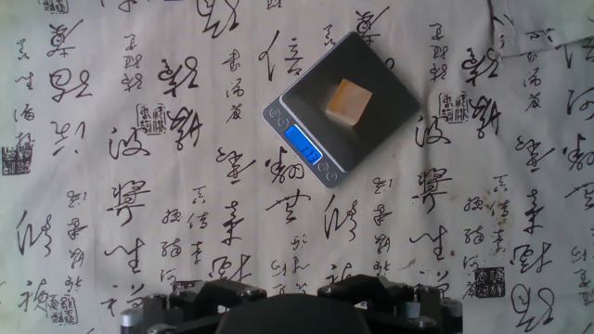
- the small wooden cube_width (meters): 0.03
